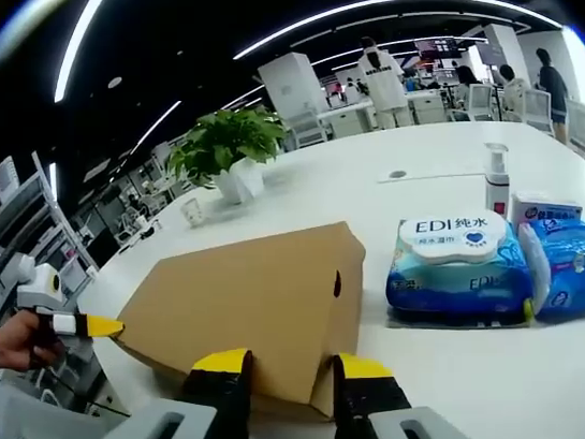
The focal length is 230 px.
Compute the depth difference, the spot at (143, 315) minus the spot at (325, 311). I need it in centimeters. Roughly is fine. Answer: I'd say 7 centimetres.
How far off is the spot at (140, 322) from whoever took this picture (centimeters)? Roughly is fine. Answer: Its depth is about 18 centimetres.
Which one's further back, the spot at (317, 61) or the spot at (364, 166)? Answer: That's the spot at (317, 61).
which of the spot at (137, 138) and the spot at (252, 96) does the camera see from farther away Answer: It's the spot at (252, 96).
